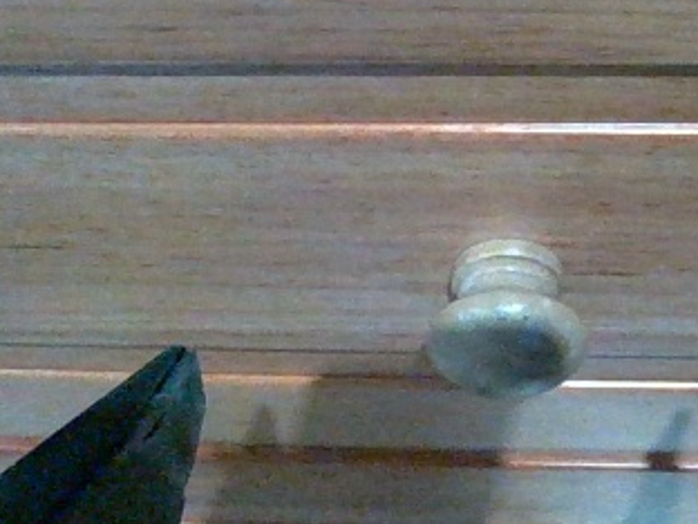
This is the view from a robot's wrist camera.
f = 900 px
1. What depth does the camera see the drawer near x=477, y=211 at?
11.7 cm from the camera.
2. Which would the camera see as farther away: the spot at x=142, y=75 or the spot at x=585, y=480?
The spot at x=585, y=480, it's more distant.
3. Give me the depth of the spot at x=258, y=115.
Estimated at 11.0 cm.
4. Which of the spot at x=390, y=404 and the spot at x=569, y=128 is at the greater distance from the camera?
The spot at x=390, y=404.
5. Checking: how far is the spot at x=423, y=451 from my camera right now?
17.2 cm from the camera.
